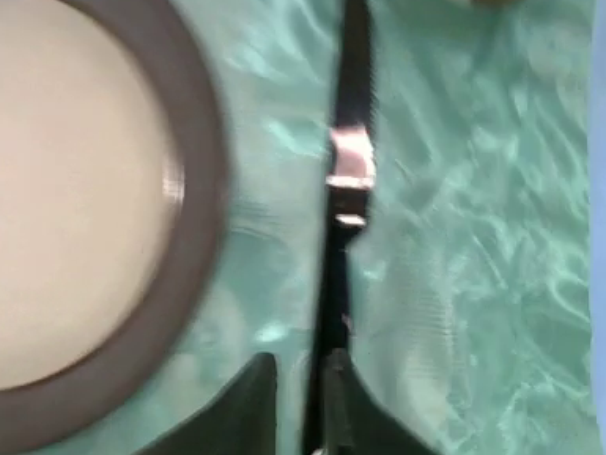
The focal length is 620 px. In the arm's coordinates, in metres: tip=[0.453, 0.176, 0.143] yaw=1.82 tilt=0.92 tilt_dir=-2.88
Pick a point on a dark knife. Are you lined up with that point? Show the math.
Dark knife: at (353, 136)
Where the gripper would land if lowered straight down: (316, 342)
Error right in the picture ≈ 0.017 m
Error up in the picture ≈ 0.087 m
Picture right, in the arm's axes = (cos(yaw), sin(yaw)) = (cos(1.82), sin(1.82)) = (-0.247, 0.969)
Picture up, in the arm's axes = (-sin(yaw), cos(yaw)) = (-0.969, -0.247)
Move = error right × picture right + error up × picture up = 0.017 × (-0.247, 0.969) + 0.087 × (-0.969, -0.247) = (-0.089, -0.005) m
Goal = tip + move = (0.453, 0.176) + (-0.089, -0.005) = (0.364, 0.171) m
Distance to move = √((-0.089)² + (-0.005)²) = 0.089 m
Lined up (within 0.02 m)? 0.089 ≥ 0.02, so no
